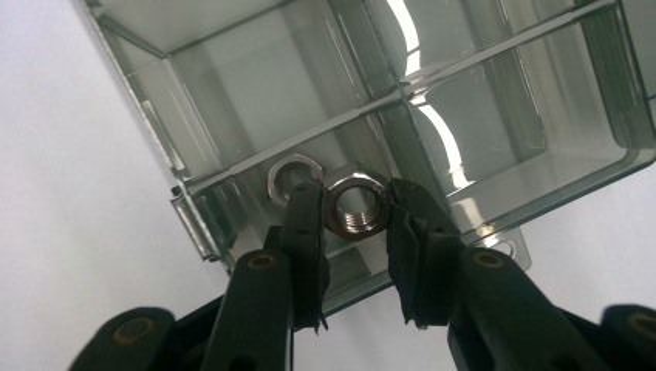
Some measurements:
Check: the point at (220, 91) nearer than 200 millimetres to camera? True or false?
True
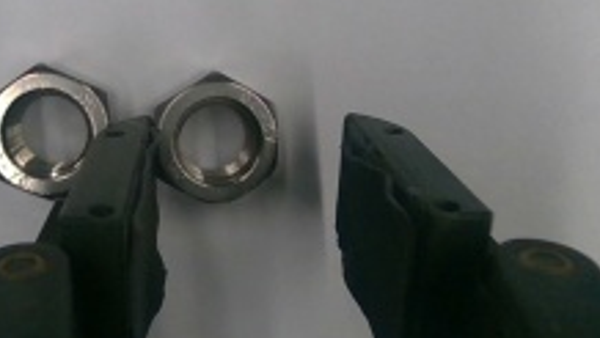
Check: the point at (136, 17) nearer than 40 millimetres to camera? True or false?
False
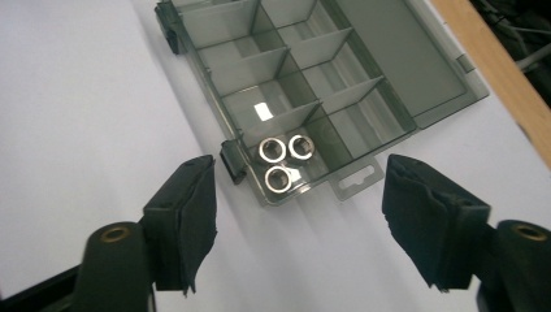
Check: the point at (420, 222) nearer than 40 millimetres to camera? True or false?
False
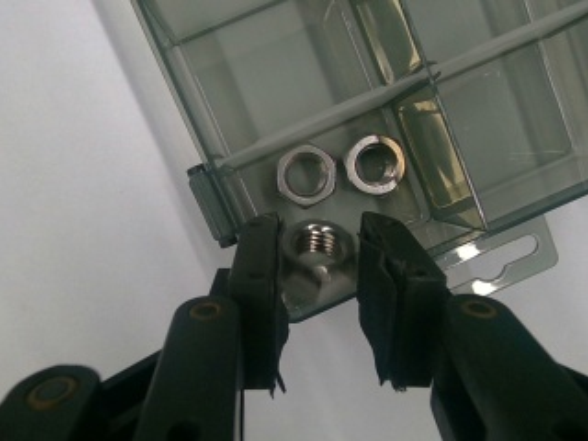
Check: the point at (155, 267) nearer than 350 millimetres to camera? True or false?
True
